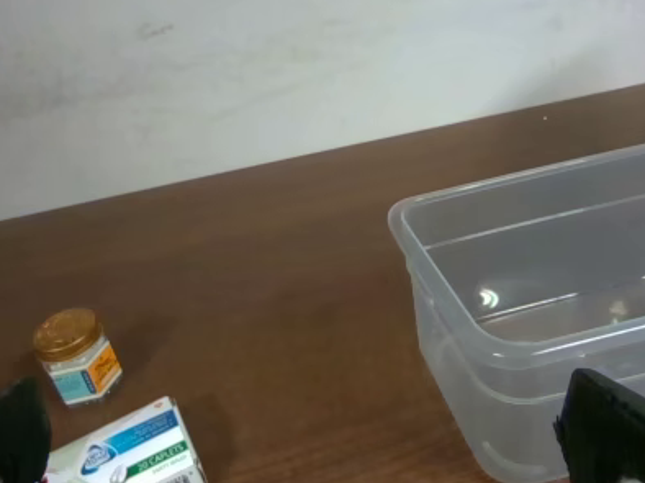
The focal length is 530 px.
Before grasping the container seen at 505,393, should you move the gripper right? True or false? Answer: true
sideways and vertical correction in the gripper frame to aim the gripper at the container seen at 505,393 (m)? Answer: It's 0.078 metres to the right and 0.085 metres down in the gripper's frame.
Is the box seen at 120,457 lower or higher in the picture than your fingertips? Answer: In the picture, the box seen at 120,457 appears lower than the fingertips.
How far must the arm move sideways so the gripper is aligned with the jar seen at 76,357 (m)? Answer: It comes to 0.139 metres to the left.
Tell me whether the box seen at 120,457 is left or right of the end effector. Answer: Left, no doubt.
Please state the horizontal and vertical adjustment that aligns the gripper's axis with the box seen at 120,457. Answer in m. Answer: Aligning the claw with the box seen at 120,457 in the tool frame takes 0.093 metres to the left and 0.150 metres down.
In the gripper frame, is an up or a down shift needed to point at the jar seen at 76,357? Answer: To aim directly at the jar seen at 76,357, the end effector must shift, in its own frame, down.
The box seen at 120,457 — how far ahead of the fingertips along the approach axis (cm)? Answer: Roughly 10.9 centimetres.
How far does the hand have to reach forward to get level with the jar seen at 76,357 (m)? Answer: Still 0.173 metres.
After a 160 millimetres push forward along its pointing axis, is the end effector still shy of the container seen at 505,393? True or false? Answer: false
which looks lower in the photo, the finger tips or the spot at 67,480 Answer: The spot at 67,480 is lower in the photo.
